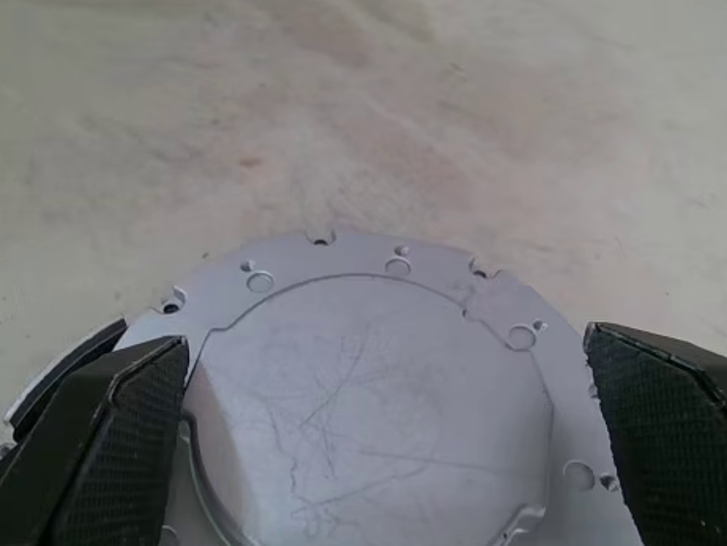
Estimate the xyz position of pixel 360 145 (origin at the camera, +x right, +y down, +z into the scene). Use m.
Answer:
(-0.001, -0.038, 0.192)

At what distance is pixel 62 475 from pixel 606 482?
0.248ft

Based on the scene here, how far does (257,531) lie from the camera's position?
8.2 cm

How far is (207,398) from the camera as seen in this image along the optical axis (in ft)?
0.314

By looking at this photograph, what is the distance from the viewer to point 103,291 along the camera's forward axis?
14.5 centimetres

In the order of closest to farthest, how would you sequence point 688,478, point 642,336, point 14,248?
1. point 688,478
2. point 642,336
3. point 14,248

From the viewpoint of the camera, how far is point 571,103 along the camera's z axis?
0.222 metres

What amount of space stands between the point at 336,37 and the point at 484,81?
0.056 meters

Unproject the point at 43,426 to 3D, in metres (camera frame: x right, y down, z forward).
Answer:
(-0.035, 0.017, 0.065)

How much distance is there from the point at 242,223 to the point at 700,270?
0.416ft

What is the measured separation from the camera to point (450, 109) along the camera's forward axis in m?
0.210

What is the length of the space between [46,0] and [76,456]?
8.56 inches

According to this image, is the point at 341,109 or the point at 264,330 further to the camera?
the point at 341,109

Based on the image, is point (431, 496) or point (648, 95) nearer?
point (431, 496)

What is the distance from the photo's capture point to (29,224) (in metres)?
0.155

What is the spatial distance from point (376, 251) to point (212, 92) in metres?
0.112

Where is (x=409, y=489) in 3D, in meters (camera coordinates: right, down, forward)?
(0.006, 0.031, 0.087)

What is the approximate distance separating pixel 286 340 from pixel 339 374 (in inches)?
0.44

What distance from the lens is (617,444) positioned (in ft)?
0.303

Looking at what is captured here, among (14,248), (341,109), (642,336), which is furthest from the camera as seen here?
(341,109)

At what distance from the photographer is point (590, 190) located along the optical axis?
192 mm

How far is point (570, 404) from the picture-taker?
0.101m
